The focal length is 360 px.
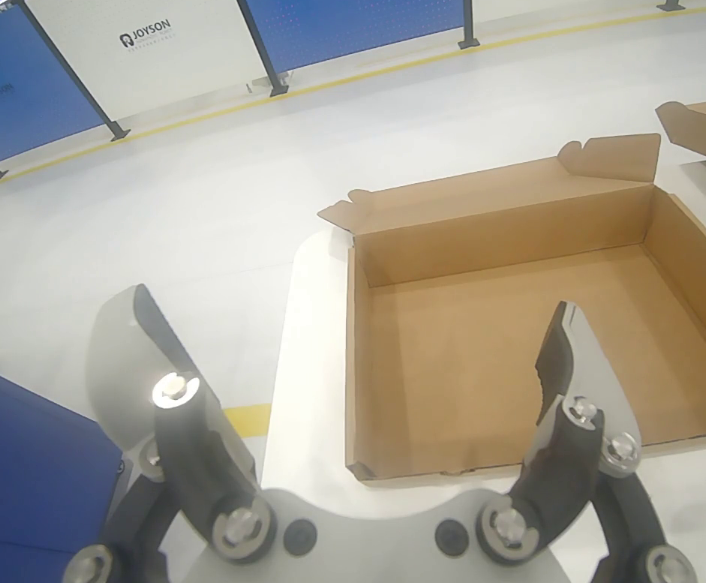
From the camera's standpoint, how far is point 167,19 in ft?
8.352

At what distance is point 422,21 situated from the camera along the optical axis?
246.8cm

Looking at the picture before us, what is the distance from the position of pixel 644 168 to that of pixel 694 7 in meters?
3.505

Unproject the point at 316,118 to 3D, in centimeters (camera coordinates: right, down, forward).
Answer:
(-24.7, -118.3, 244.4)

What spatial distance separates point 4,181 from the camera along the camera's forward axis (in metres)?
3.370

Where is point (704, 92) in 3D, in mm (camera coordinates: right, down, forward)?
(1803, -1023, 1587)

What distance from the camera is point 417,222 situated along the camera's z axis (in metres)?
0.380

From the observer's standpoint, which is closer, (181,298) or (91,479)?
(91,479)

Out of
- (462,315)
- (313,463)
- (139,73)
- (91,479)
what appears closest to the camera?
(313,463)

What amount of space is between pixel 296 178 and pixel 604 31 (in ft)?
7.881

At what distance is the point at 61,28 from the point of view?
256.8 cm

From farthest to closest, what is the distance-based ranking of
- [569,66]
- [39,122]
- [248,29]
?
1. [39,122]
2. [248,29]
3. [569,66]

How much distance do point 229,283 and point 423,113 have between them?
4.937 feet

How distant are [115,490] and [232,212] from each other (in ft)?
4.506

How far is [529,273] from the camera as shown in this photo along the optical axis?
378 mm

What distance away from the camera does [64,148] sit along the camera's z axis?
3388mm

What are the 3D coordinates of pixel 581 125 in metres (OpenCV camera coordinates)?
(1.143, -0.834, 1.680)

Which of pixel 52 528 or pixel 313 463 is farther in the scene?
pixel 52 528

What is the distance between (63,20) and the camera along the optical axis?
8.261ft

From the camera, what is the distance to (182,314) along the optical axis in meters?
1.606

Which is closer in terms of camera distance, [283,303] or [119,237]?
[283,303]

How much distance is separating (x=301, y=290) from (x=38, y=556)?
41.71 inches

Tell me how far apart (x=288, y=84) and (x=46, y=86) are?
200.1cm
